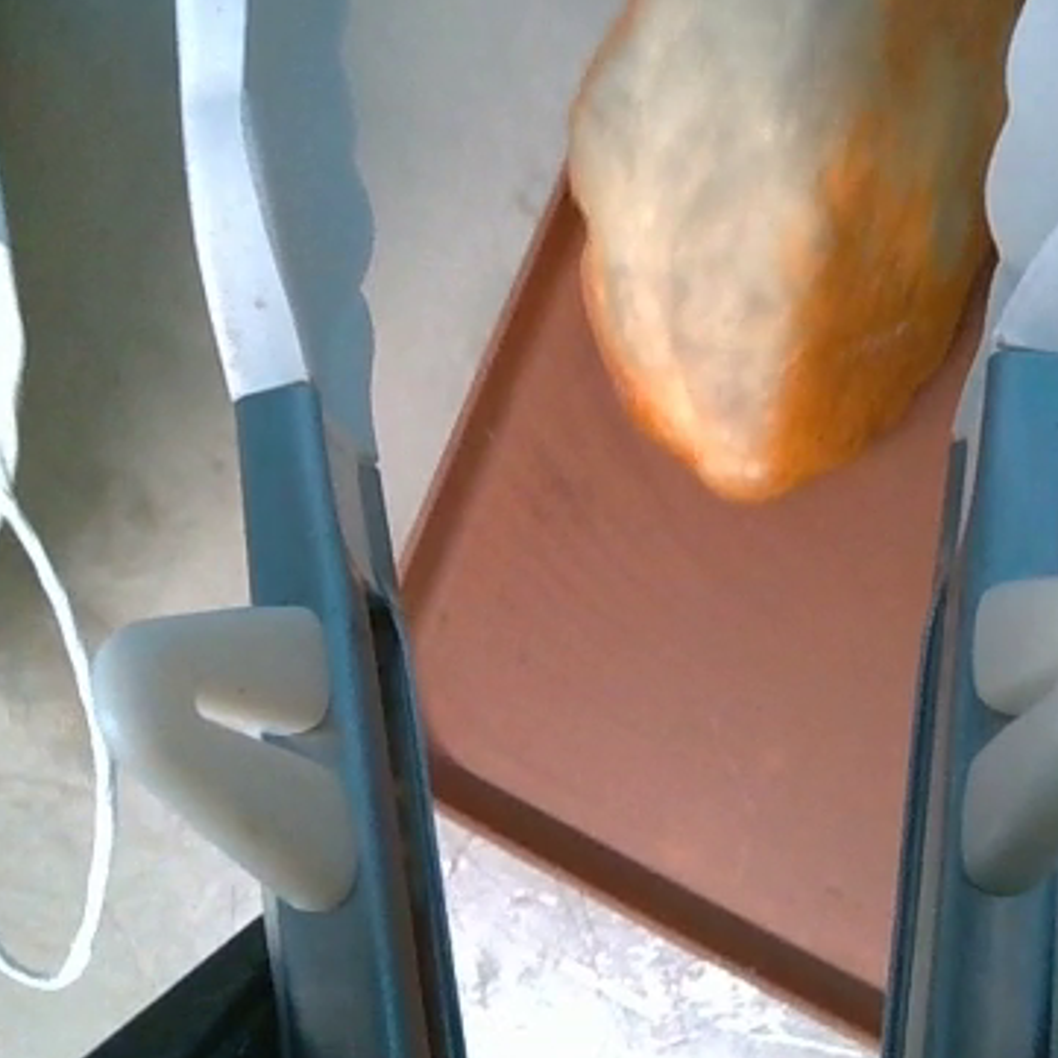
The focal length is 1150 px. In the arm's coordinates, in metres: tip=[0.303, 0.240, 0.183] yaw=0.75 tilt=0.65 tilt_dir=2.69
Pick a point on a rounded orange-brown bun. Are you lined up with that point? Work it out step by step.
Rounded orange-brown bun: at (789, 95)
Where the gripper would land if lowered straight down: (875, 776)
Gap right in the picture ≈ -0.005 m
Gap up in the picture ≈ 0.132 m
Picture right, in the arm's axes = (cos(yaw), sin(yaw)) = (cos(0.75), sin(0.75)) = (0.732, 0.682)
Picture up, in the arm's axes = (-sin(yaw), cos(yaw)) = (-0.682, 0.732)
Move = gap right × picture right + gap up × picture up = -0.005 × (0.732, 0.682) + 0.132 × (-0.682, 0.732) = (-0.094, 0.093) m
Target = tip + move = (0.303, 0.240) + (-0.094, 0.093) = (0.209, 0.333) m
Length of the move = √((-0.094)² + 0.093²) = 0.132 m
Lined up (within 0.02 m)? 0.132 ≥ 0.02, so no
